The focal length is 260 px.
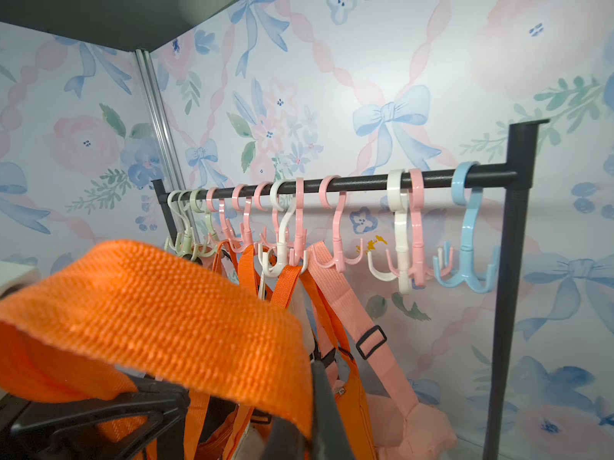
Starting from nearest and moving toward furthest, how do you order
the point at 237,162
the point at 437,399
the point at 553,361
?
the point at 553,361
the point at 437,399
the point at 237,162

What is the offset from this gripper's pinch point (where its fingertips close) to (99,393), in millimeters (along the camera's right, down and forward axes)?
(-123, 38, 57)

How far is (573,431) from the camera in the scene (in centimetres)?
45.3

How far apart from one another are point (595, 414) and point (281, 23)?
0.897m

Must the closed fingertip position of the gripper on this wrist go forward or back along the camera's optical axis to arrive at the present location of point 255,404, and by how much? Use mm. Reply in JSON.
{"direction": "back", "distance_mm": 31}

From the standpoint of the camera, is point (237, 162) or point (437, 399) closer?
point (437, 399)

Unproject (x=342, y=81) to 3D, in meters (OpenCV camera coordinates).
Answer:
(0.070, -0.276, 0.512)

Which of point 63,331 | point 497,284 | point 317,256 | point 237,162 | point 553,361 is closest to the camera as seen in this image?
point 63,331

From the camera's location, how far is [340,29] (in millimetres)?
488

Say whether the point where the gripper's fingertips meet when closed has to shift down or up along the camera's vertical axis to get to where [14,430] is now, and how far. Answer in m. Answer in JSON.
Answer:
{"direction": "down", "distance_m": 0.045}

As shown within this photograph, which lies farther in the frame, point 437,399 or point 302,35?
point 437,399

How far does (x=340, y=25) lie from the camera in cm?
48.6

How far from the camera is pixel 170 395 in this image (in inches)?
6.36

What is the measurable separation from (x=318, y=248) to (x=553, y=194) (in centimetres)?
37.0

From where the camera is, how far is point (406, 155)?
48.4 cm

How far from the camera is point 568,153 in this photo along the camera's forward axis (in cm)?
36.3

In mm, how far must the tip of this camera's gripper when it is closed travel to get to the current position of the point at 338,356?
446

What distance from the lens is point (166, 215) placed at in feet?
1.896

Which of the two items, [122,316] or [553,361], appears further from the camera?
[553,361]

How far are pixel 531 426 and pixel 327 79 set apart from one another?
0.755 metres

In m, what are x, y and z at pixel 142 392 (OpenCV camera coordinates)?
(-0.101, 0.093, 0.160)

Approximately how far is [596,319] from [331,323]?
41.9 centimetres

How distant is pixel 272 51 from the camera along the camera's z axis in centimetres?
57.3

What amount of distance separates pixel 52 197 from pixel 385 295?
79.1cm

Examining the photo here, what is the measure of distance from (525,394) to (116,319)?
68.2 cm

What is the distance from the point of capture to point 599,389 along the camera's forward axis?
417 millimetres

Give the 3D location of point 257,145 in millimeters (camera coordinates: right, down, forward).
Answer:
(-128, -203, 667)
